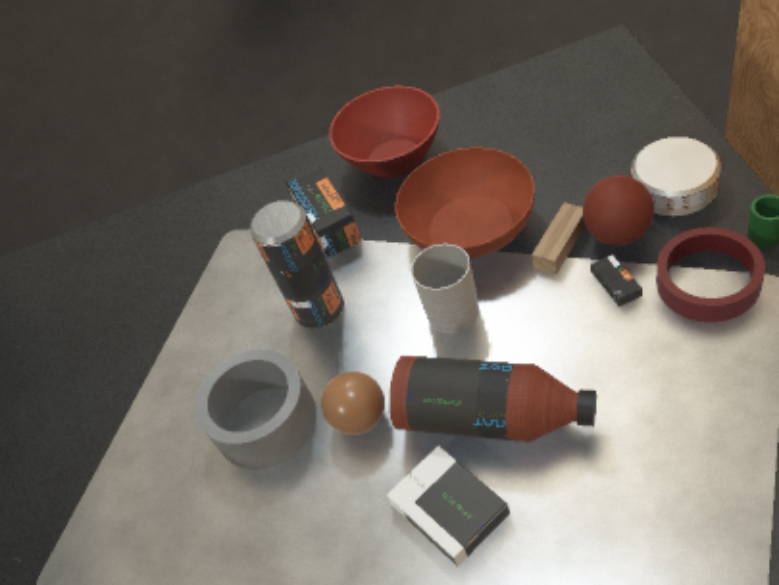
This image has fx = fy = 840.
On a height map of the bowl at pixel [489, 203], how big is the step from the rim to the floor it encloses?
1.7 inches.
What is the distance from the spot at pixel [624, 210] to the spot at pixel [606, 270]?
2.3 inches.
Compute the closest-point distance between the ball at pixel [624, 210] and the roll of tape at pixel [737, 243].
1.0 inches.
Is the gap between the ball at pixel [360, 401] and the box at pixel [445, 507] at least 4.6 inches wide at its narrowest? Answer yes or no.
No.
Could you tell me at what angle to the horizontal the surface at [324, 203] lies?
0°.
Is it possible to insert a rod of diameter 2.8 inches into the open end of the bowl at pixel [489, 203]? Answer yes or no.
Yes.
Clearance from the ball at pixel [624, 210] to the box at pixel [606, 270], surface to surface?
0.4 inches.
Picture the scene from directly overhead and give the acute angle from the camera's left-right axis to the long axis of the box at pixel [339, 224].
65°.
